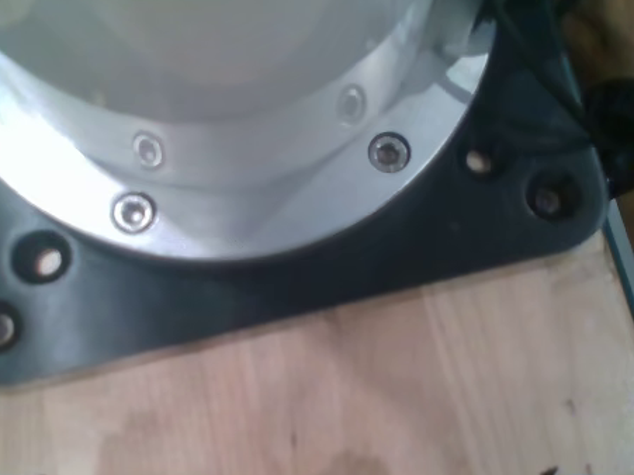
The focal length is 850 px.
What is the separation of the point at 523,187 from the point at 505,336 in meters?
0.03

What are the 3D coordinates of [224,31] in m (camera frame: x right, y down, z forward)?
(-0.013, -0.028, 0.119)

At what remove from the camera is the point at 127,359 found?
0.611 ft

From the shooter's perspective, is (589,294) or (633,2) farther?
(633,2)

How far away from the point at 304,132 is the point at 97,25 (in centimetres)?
5.7

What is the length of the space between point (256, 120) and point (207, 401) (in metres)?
0.07

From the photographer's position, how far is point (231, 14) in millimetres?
116

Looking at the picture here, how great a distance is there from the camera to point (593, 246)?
0.19 metres

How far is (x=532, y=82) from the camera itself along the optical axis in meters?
0.20

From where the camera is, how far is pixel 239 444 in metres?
0.18

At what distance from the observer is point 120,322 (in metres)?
0.18

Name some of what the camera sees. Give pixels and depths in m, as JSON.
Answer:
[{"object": "round bolted aluminium flange", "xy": [212, 190], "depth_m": 0.178}, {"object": "black plate", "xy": [227, 288], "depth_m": 0.186}]

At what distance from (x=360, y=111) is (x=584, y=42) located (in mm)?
948

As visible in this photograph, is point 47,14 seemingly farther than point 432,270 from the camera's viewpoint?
No

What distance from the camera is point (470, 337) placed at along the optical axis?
190 mm

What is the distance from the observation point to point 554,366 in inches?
7.44

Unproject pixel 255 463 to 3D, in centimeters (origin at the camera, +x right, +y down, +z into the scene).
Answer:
(-1.3, 4.9, 18.3)
